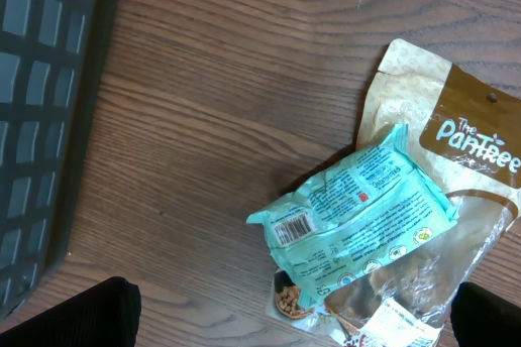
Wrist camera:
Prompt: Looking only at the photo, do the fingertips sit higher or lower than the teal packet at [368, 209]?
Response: lower

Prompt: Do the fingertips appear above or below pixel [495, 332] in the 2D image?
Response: above

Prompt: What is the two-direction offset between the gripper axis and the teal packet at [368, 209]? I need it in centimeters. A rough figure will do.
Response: right: 5 / down: 4

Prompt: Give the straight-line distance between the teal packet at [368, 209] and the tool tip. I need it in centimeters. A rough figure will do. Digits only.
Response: 13

